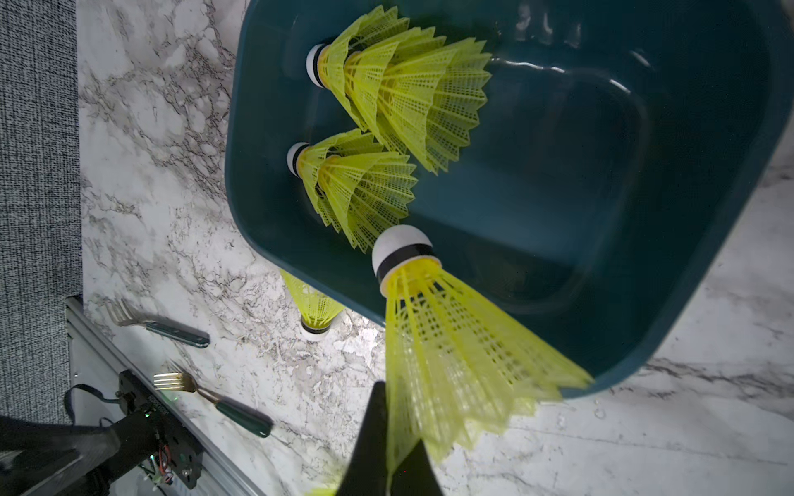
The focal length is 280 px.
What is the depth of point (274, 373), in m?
0.293
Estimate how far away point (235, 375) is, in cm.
32.4
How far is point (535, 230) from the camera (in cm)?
16.9
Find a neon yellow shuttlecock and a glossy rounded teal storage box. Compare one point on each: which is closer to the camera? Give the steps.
Neon yellow shuttlecock: pixel (359, 181), depth ≈ 18.0 cm
Glossy rounded teal storage box: pixel (580, 214), depth ≈ 15.8 cm
Compare the depths: 15.8 < 18.0
Closer to the camera: glossy rounded teal storage box
